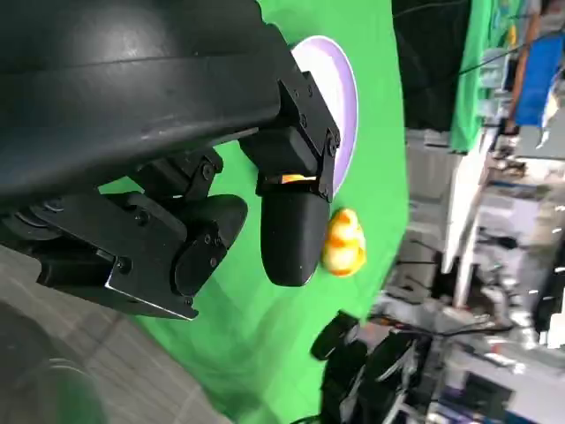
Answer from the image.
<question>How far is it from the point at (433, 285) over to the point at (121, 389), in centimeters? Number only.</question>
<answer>296.5</answer>
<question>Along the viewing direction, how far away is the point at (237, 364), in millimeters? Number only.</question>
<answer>392</answer>
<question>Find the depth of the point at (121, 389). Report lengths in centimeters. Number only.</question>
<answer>115.2</answer>
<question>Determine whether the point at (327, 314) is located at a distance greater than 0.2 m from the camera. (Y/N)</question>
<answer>Y</answer>
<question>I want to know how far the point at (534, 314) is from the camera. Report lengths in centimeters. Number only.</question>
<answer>321.8</answer>
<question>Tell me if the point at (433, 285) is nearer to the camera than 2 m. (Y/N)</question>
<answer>N</answer>
